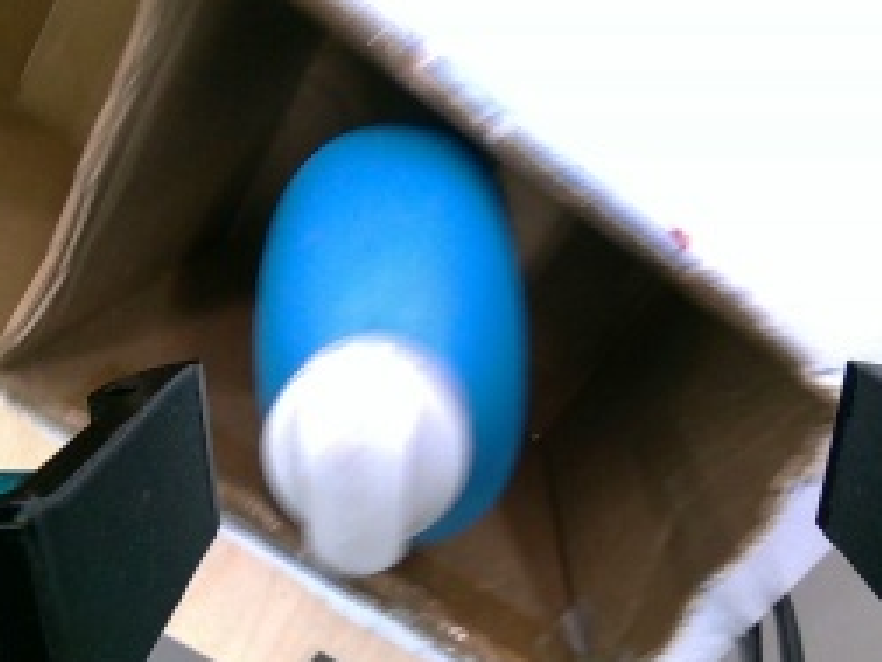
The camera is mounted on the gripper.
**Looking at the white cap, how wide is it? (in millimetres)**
about 34mm

